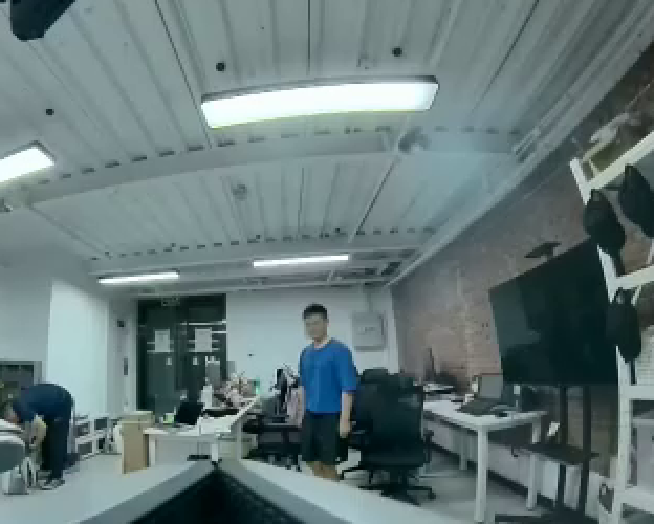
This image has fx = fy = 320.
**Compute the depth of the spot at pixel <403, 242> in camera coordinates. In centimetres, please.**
I'd say 442.2 cm.

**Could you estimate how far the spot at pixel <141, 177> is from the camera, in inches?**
Roughly 84.2 in.

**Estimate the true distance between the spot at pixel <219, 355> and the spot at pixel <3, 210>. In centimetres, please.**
Close to 375.9 cm.

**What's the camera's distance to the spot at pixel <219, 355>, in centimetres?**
The spot at pixel <219, 355> sits about 472.3 cm away.

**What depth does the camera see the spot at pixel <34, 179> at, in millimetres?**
Somewhere near 1945 mm.

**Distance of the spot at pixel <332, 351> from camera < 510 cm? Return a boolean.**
true

